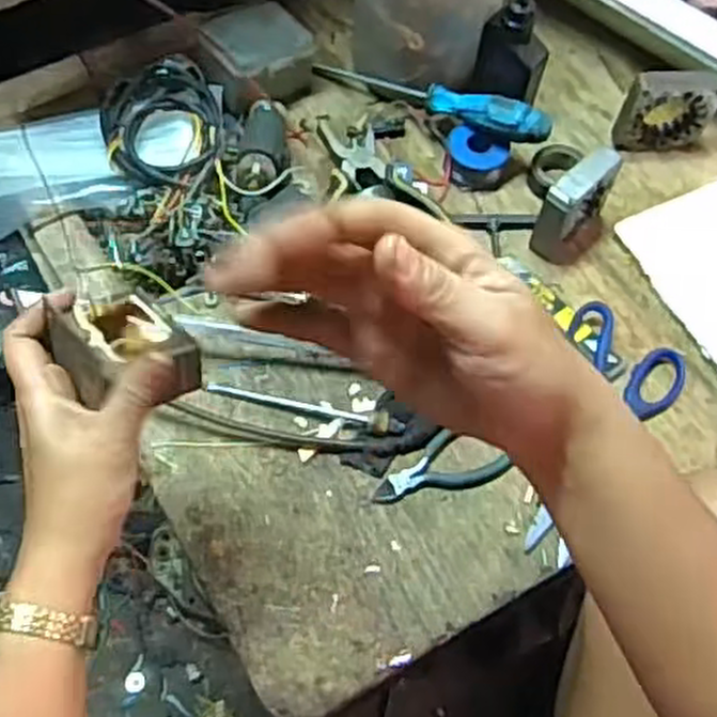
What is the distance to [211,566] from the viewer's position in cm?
58.9

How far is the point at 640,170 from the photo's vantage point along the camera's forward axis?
78.1 centimetres

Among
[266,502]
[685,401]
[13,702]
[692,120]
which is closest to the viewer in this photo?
[13,702]

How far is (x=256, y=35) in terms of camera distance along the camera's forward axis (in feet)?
2.481

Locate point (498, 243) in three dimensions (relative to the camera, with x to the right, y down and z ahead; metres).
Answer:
(0.119, -0.098, 0.732)

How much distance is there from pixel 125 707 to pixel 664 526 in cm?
65.9

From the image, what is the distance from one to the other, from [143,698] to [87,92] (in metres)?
0.583

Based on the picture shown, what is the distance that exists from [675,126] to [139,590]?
2.276 ft

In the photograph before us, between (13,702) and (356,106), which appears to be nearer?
(13,702)

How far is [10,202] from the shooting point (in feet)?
2.241

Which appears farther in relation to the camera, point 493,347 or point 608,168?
point 608,168

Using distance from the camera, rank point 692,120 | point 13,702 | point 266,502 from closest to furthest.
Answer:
point 13,702 → point 266,502 → point 692,120

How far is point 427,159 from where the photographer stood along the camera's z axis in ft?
2.546

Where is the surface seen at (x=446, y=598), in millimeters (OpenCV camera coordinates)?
(61, 168, 591)

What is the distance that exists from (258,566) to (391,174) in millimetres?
343

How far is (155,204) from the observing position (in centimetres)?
66.4

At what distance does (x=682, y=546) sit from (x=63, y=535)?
28.6 centimetres

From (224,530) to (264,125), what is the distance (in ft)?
1.107

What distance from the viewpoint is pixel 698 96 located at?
2.451 feet

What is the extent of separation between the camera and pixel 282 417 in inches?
25.40

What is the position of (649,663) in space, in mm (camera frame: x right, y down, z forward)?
(125, 131, 367)

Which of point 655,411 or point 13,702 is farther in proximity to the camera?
point 655,411

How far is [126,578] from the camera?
2.891ft
